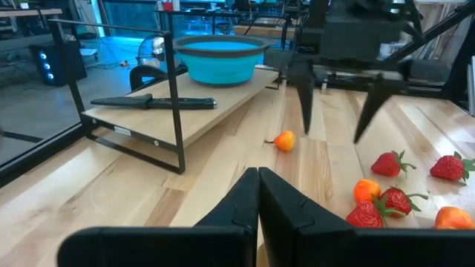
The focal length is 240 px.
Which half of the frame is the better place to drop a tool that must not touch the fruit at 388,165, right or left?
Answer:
left
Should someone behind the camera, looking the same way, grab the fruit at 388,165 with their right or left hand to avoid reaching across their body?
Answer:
right
